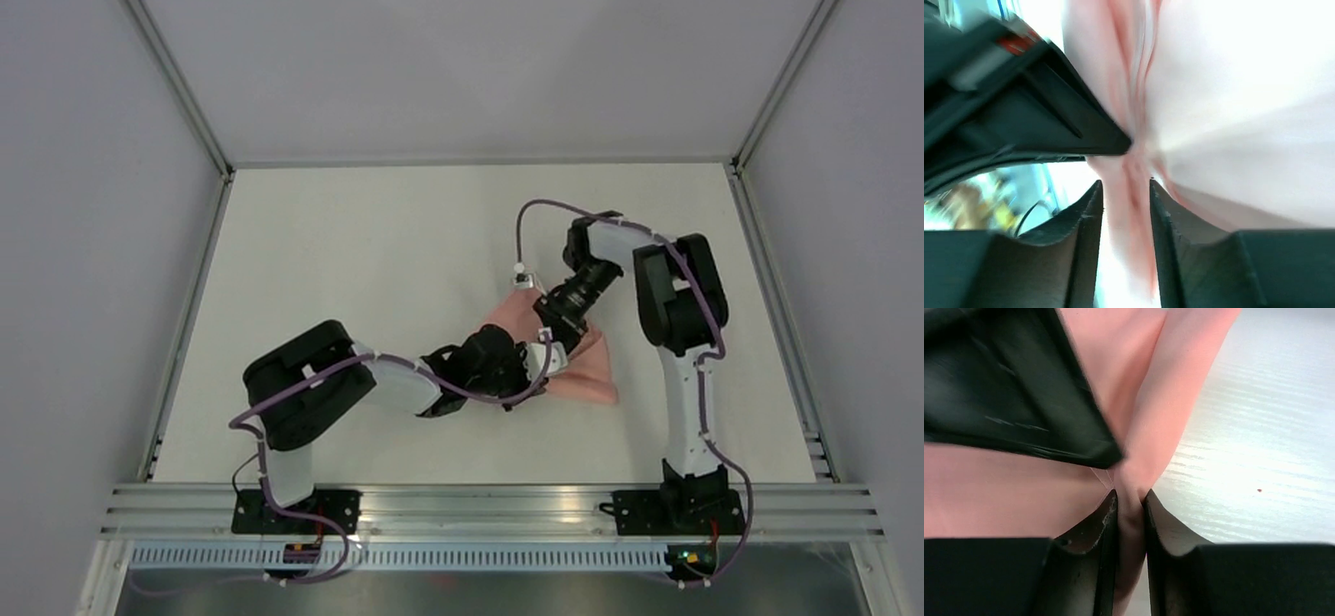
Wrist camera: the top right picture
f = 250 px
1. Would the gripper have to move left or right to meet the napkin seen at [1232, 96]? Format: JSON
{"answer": "right"}
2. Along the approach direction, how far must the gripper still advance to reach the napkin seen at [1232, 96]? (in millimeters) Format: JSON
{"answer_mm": 6}
